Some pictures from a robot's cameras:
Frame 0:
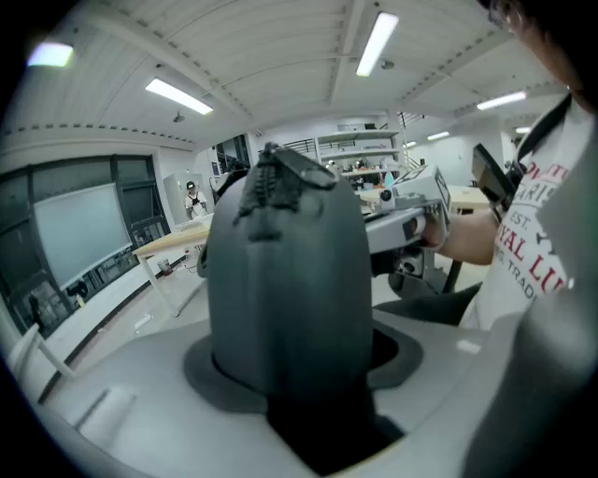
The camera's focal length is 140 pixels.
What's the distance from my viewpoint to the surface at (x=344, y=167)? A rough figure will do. 3.4 metres
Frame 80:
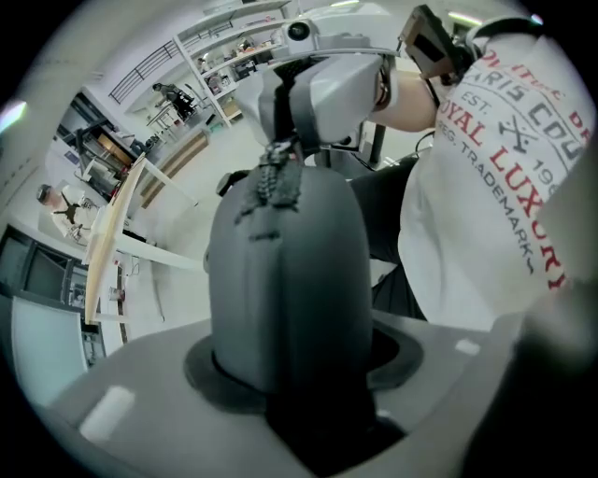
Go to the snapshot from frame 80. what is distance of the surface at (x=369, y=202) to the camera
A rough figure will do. 0.3 metres
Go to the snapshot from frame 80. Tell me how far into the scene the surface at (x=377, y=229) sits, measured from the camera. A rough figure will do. 0.3 metres
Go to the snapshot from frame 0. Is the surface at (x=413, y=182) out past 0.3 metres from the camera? no
